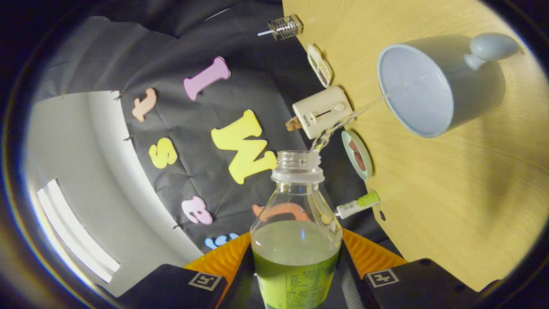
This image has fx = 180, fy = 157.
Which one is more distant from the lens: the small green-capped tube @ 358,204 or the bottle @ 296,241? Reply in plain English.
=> The small green-capped tube, I'd say.
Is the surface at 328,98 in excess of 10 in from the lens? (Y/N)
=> Y
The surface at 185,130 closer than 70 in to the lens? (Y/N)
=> Y
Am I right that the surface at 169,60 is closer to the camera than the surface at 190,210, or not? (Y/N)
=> Y
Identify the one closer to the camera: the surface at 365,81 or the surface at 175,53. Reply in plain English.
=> the surface at 365,81
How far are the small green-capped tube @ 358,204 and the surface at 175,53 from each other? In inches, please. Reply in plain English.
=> They're about 52.7 in apart.
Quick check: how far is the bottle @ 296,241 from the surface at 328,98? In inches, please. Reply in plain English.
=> Roughly 17.9 in in a straight line.
